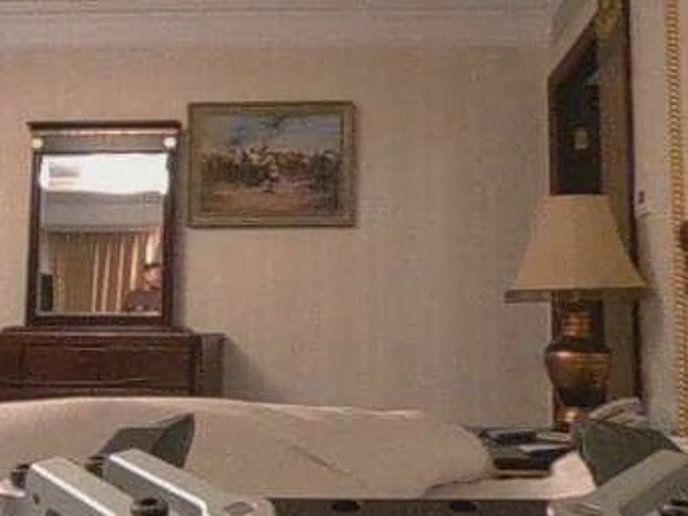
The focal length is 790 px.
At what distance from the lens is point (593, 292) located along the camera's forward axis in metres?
2.225

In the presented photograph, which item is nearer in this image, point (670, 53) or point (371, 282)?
point (670, 53)

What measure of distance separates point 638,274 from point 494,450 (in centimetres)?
80.6

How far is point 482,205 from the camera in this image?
3659mm

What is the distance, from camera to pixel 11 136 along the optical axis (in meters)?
3.739

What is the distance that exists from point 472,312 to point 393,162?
0.782m

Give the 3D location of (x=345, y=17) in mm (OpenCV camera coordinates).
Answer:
(6, -1146, 3745)

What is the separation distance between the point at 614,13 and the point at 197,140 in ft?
6.403

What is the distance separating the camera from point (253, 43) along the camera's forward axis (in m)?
3.747

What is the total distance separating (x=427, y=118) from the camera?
3.699 metres

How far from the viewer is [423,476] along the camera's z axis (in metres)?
1.412

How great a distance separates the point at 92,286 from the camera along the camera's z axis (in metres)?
3.654

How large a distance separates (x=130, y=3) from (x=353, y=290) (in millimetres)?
1724

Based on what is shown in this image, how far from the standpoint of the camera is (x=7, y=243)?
145.59 inches

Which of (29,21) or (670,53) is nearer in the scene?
(670,53)

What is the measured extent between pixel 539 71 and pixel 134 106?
1.914 m

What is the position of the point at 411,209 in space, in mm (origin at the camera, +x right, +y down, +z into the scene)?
(315, -226, 3668)

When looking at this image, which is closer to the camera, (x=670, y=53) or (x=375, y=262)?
(x=670, y=53)

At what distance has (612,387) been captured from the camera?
2.618m

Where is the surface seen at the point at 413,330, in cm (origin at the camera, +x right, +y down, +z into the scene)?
(32.0, 33.2, 362.4)

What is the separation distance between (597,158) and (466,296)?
33.03 inches
